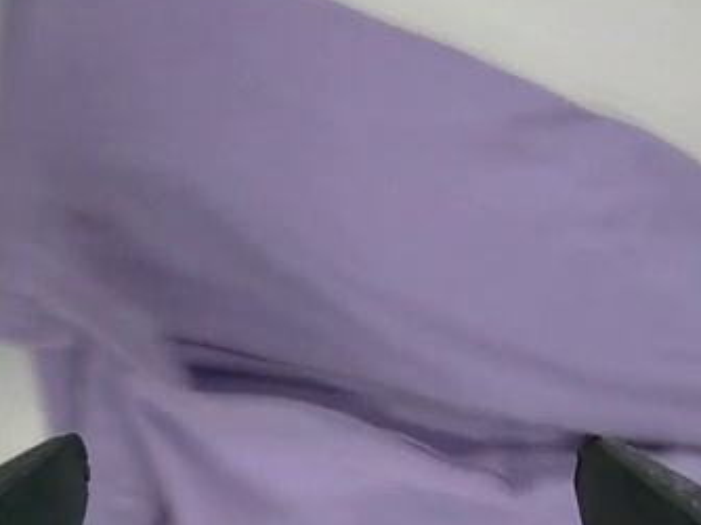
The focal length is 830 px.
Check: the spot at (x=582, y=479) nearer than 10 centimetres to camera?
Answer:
no
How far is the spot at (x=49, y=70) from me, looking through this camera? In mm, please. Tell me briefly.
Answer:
The spot at (x=49, y=70) appears at a camera distance of 247 millimetres.
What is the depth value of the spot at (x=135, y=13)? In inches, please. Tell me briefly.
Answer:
The camera is separated from the spot at (x=135, y=13) by 10.0 inches.
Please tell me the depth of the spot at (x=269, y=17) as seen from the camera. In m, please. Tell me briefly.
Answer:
Measured from the camera, the spot at (x=269, y=17) is 0.269 metres away.
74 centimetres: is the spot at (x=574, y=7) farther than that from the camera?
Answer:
no
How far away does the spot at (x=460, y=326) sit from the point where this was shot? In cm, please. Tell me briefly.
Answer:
Along the camera's viewing axis, the spot at (x=460, y=326) is 30.0 centimetres out.
